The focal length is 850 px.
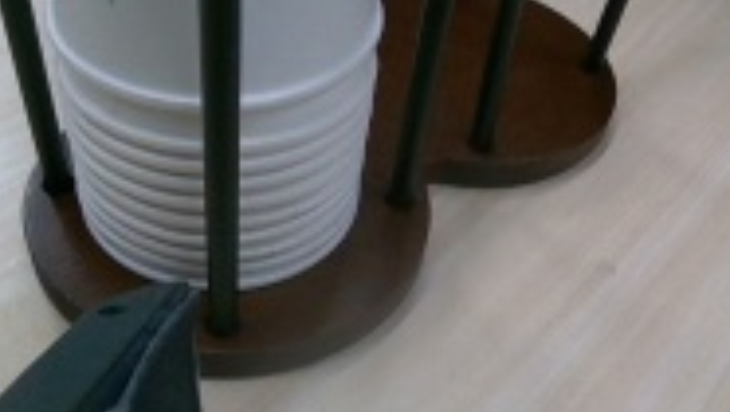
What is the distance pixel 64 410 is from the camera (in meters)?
0.072

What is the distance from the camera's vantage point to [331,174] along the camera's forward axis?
7.73 inches

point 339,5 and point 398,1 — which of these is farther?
point 398,1

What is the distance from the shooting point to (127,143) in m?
0.183

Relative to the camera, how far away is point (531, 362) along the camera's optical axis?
21.6 centimetres

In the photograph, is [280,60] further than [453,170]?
No

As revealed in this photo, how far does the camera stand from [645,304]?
0.235 m

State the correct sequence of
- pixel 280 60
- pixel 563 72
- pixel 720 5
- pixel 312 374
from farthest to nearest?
pixel 720 5, pixel 563 72, pixel 312 374, pixel 280 60

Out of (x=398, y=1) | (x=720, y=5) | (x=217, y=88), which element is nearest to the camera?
(x=217, y=88)

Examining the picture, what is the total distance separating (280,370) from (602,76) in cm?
16.1

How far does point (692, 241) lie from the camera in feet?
0.838

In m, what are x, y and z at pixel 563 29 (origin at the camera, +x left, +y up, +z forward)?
(-0.072, 0.064, 0.313)

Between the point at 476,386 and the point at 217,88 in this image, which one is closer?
the point at 217,88

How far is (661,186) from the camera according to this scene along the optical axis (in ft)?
0.897

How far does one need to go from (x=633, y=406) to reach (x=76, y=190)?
6.10 inches

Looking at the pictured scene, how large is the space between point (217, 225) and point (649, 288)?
13.0 centimetres

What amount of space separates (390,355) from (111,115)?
8.8 cm

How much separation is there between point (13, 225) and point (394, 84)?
0.122m

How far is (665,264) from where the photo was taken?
247 mm

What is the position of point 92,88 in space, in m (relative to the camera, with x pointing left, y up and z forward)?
(0.057, 0.024, 0.183)

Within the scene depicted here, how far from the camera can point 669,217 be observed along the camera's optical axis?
0.262 m

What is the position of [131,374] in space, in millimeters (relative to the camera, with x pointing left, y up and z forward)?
(23, -16, 82)

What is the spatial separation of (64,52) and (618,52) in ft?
0.709
